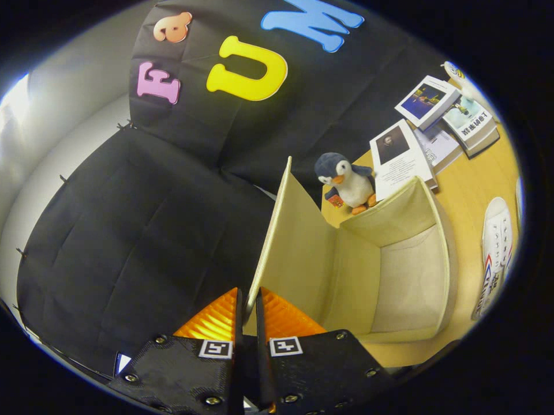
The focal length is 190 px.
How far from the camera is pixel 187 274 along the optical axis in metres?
0.722

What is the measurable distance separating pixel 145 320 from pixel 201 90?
1.225 m

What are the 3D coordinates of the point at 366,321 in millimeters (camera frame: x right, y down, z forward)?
(182, 240, 266)

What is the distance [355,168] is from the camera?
0.503 metres

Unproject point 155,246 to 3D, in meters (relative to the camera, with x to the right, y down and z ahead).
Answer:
(-0.535, 0.201, 0.701)

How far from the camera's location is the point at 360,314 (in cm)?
26.5

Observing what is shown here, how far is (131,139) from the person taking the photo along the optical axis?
836mm

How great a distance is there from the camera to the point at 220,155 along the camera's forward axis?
3.300 ft

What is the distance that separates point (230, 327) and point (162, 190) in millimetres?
945

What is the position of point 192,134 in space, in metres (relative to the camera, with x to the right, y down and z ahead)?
(-0.452, -0.476, 0.908)

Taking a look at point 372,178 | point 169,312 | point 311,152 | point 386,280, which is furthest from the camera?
point 311,152

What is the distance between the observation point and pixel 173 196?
33.35 inches

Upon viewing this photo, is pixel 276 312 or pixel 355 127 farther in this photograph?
pixel 355 127

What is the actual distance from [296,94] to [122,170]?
961mm

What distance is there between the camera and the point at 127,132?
2.745ft

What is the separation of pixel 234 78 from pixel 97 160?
35.40 inches

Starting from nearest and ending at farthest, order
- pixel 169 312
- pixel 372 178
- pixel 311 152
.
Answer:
1. pixel 372 178
2. pixel 169 312
3. pixel 311 152

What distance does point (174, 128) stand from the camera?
0.885m

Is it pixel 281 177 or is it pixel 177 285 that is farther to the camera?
pixel 281 177

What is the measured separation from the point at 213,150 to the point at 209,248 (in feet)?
2.020

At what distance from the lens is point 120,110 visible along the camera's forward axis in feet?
3.793

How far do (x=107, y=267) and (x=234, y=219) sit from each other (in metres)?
0.698

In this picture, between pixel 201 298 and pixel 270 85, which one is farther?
pixel 201 298
